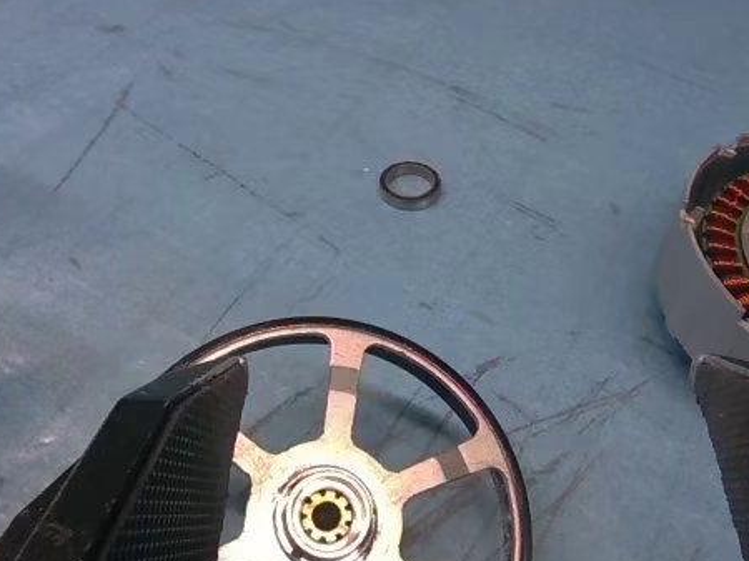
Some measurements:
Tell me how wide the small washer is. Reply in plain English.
Probably around 21 millimeters.
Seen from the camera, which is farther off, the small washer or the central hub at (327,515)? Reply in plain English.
That's the small washer.
